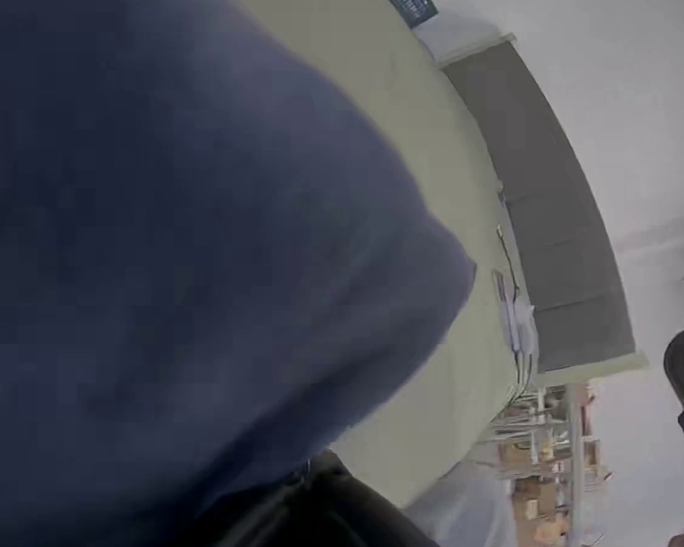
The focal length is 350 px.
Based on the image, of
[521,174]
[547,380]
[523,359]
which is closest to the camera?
[523,359]

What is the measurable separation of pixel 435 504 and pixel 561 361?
0.722 meters

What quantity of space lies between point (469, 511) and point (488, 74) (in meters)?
1.284

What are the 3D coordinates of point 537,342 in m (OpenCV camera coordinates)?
(0.513, 0.169, 0.806)

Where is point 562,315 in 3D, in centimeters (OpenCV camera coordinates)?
(59.1, 9.9, 80.8)

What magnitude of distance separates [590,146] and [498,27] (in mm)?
1039

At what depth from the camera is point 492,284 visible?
56.6cm

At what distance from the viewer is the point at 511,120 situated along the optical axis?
976mm

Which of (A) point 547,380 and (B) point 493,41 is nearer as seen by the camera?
(A) point 547,380

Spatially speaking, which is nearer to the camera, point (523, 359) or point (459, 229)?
point (459, 229)

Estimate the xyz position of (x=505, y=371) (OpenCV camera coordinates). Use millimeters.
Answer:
(286, 163, 544)

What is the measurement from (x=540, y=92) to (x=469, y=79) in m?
0.257

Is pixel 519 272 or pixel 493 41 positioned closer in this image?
pixel 519 272

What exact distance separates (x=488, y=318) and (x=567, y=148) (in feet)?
2.453

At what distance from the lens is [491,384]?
44.4cm

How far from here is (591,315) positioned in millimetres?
770

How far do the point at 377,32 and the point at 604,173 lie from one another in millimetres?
1811

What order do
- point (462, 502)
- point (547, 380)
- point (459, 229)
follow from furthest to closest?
point (547, 380) > point (459, 229) > point (462, 502)

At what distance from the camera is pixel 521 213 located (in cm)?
91.1

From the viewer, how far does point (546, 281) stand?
846 millimetres

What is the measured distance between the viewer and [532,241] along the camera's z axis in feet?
2.895

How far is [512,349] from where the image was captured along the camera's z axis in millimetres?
629

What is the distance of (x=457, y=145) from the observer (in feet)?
2.122
